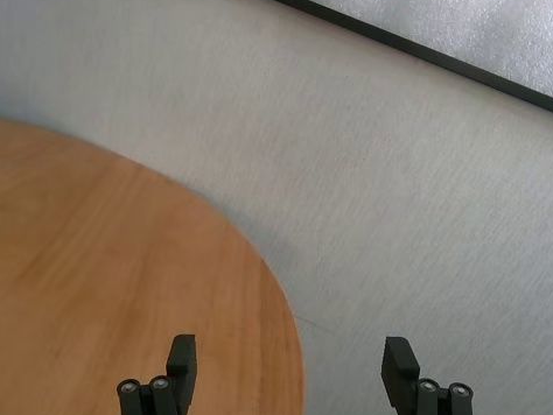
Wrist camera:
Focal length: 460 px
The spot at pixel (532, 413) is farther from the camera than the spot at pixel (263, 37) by 8.7 cm.
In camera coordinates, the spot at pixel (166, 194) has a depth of 54.3 cm.
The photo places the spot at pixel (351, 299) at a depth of 59.1 cm.
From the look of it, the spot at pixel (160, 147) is 57.9 cm from the camera.
